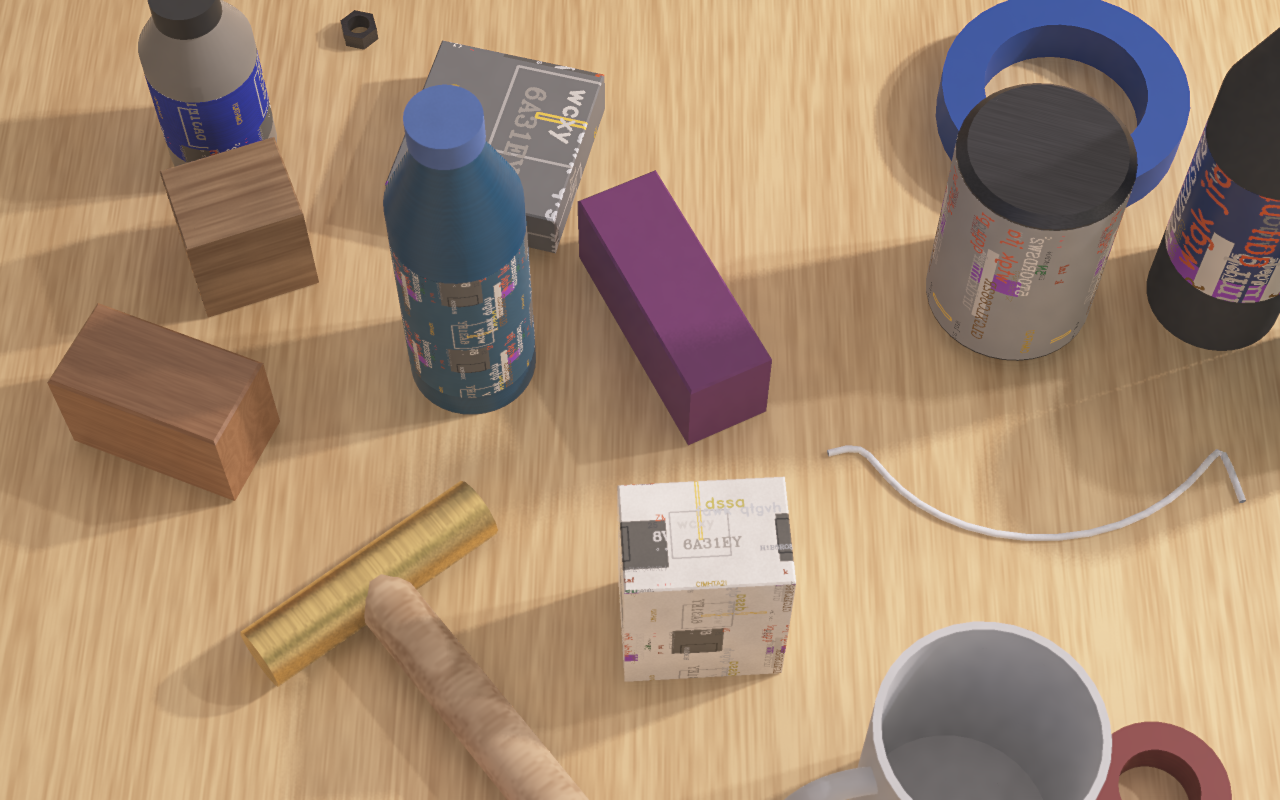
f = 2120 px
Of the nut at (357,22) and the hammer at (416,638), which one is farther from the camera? nut
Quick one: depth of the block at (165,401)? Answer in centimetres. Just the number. 86.9
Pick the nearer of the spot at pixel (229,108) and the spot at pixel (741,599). spot at pixel (741,599)
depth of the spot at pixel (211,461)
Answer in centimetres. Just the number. 87.6
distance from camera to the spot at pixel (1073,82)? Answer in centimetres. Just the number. 101.9
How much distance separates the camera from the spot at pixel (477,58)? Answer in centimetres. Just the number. 99.0
